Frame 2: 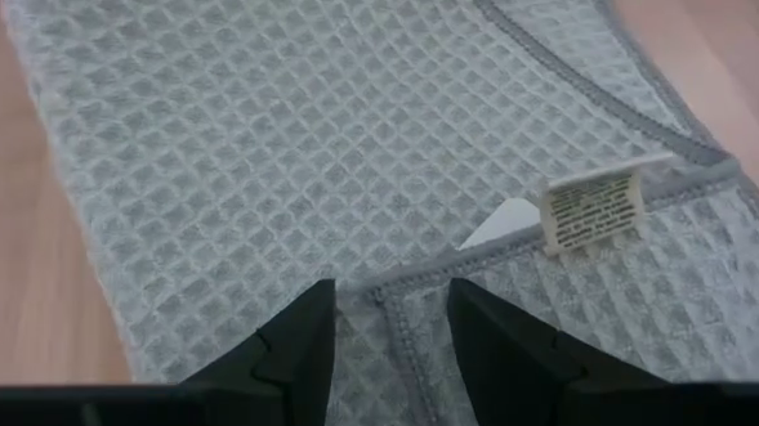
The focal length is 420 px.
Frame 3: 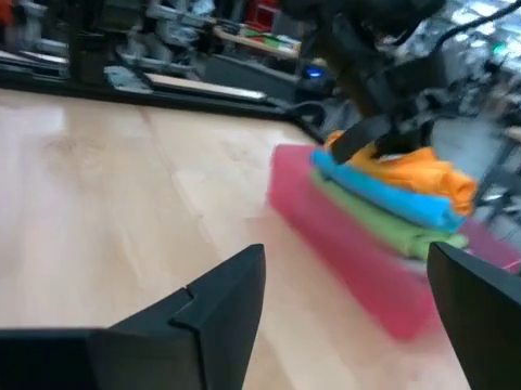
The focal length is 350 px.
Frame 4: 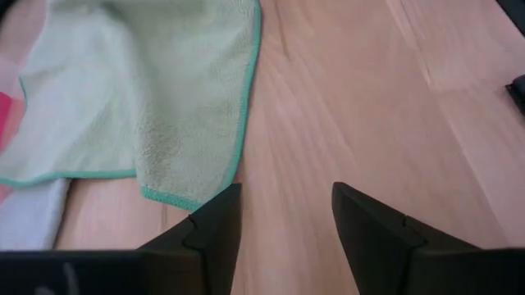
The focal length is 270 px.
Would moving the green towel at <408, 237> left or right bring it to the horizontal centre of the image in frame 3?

left

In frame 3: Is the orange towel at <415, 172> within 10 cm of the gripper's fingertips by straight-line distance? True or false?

False.

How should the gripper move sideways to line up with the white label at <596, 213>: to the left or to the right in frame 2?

right

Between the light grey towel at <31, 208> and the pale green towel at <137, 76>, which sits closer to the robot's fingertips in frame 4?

pale green towel

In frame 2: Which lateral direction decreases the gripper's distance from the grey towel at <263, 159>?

left

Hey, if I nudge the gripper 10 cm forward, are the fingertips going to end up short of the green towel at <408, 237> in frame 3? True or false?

True.

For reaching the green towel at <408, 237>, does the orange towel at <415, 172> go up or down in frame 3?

down

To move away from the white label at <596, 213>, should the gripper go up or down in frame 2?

down

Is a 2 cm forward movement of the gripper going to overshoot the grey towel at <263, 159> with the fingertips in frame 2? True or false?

False.

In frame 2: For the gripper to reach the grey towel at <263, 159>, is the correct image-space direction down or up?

up

